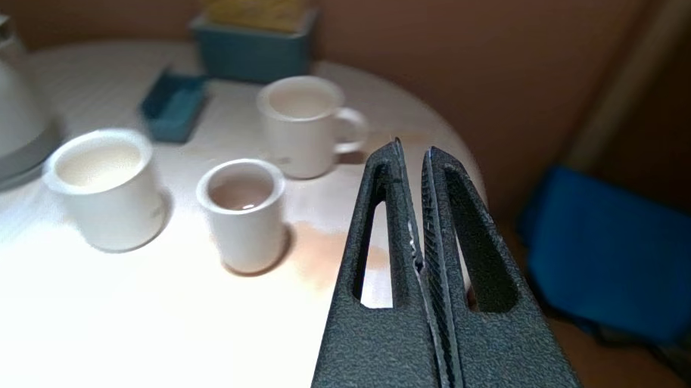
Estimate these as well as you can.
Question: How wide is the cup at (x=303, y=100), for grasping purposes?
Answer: 11.5cm

